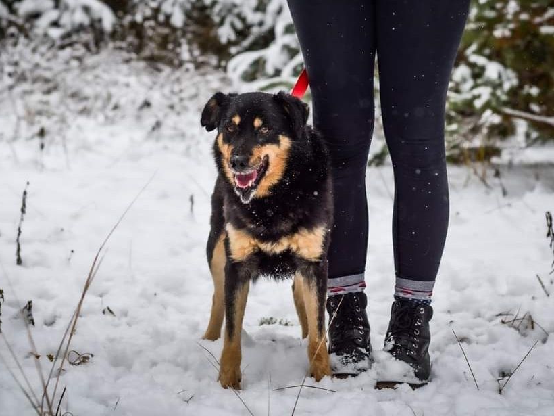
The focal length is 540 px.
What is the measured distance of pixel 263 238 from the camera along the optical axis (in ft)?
8.22

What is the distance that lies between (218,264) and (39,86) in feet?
25.4

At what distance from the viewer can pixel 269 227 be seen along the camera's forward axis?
2.51 metres

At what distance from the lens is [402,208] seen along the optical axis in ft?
8.32

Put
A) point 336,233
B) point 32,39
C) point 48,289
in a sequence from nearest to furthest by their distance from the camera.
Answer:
point 336,233 < point 48,289 < point 32,39

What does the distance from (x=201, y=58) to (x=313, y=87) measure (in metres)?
8.14

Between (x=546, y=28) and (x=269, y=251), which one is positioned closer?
(x=269, y=251)

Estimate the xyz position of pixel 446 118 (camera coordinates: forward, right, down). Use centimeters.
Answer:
(601, 191, -101)

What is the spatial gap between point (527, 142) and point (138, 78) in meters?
6.71

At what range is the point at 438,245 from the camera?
98.8 inches

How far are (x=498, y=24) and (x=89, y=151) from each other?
5058 mm

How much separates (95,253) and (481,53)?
453cm

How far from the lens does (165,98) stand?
9.34 metres

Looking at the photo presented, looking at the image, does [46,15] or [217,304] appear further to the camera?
[46,15]

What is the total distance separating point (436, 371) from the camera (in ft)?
8.00

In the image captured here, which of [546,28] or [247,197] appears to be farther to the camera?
[546,28]

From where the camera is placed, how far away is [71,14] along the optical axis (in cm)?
1028

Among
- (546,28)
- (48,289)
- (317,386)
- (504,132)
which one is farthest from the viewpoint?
(504,132)

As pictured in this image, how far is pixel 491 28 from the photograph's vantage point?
5.57 meters

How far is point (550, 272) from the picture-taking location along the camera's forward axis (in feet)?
11.5

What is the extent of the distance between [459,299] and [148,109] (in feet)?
22.9

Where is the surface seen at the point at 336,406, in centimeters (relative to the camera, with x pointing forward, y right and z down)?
(203, 23, 75)

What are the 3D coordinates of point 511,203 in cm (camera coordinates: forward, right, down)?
(542, 238, -4)
